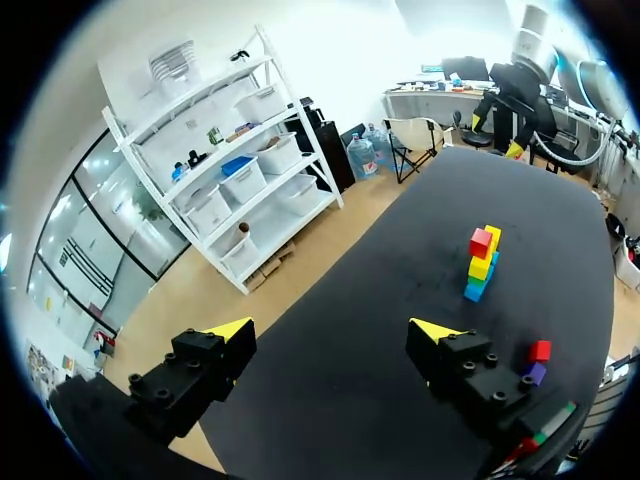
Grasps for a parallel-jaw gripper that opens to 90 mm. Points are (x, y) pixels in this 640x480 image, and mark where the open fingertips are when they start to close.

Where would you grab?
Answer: [[466, 237], [501, 252]]

